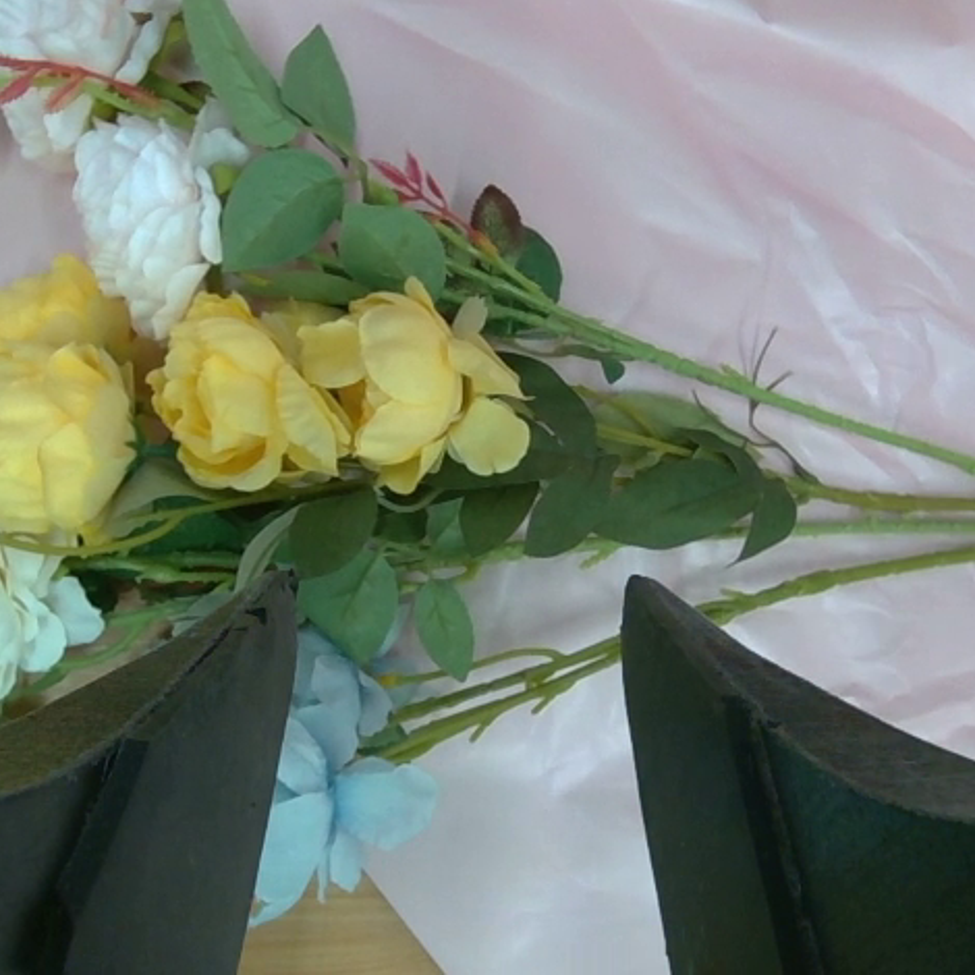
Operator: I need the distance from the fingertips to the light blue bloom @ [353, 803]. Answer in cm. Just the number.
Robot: 12.1
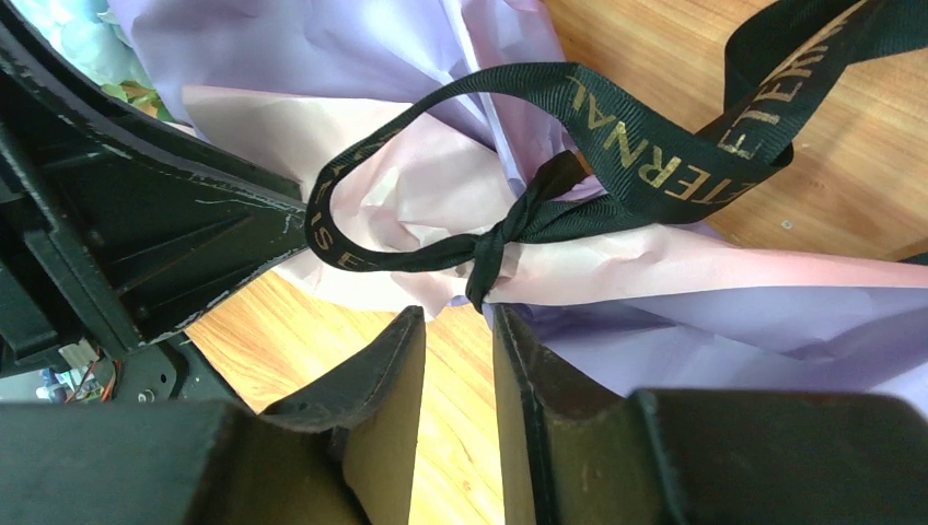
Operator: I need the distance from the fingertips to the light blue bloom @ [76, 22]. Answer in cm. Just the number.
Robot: 20.8
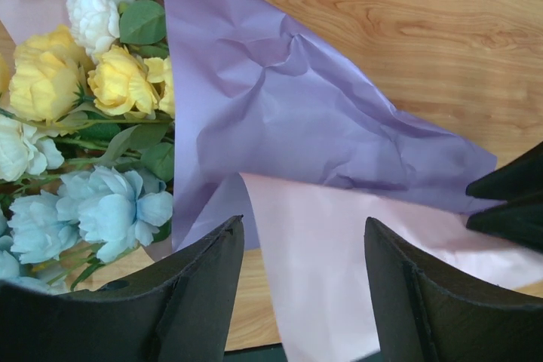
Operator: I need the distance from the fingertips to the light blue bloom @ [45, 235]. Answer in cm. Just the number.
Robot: 20.1
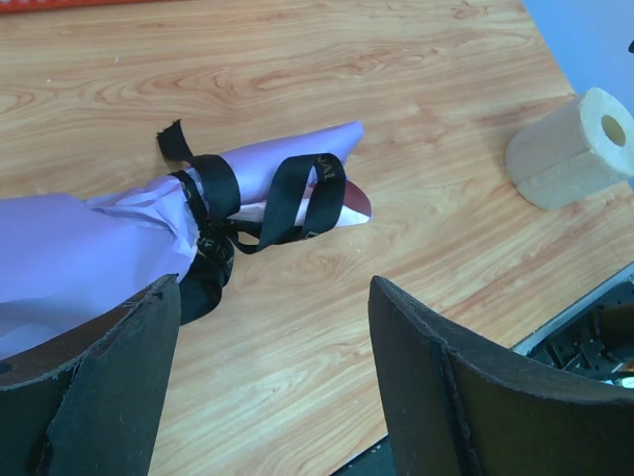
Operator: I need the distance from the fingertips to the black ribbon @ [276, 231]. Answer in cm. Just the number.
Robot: 17.9
